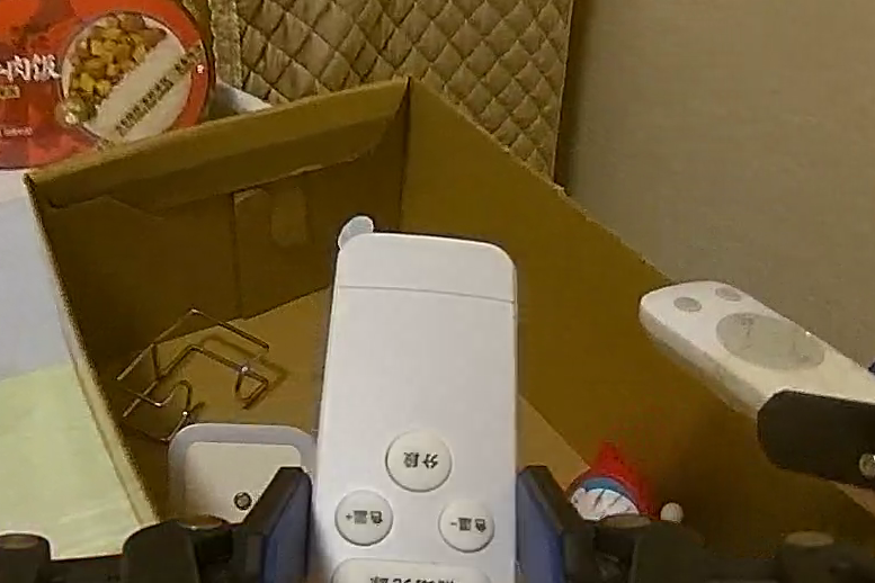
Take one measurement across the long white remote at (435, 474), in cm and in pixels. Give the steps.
Real span: about 3.5 cm
Endpoints: (316, 470), (514, 477)
Span in pixels = sqrt((514 - 316)^2 + (477 - 470)^2) = 198 px
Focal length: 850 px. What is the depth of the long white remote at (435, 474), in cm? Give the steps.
Distance from the camera = focal length * real span / span in pixels = 850 * 3.5 / 198 = 15.0 cm
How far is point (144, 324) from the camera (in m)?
0.43
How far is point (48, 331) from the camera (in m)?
0.46
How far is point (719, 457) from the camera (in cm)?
32.7
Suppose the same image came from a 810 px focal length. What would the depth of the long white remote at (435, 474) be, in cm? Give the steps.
Distance from the camera = focal length * real span / span in pixels = 810 * 3.5 / 198 = 14.3 cm
